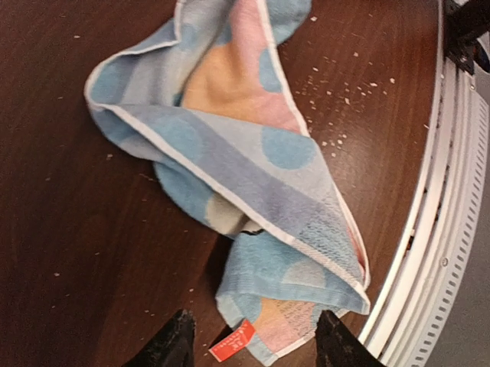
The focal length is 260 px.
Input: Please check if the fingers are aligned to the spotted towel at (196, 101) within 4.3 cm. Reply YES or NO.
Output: NO.
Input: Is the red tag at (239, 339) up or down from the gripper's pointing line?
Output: You'd move down.
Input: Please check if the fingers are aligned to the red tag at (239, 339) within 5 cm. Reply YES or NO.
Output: NO.
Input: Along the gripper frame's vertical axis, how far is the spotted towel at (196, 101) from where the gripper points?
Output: The gripper should go 71 mm up.
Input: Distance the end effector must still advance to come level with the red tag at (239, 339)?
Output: 61 mm along the approach axis.
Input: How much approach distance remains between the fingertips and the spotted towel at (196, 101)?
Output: Approximately 154 mm.
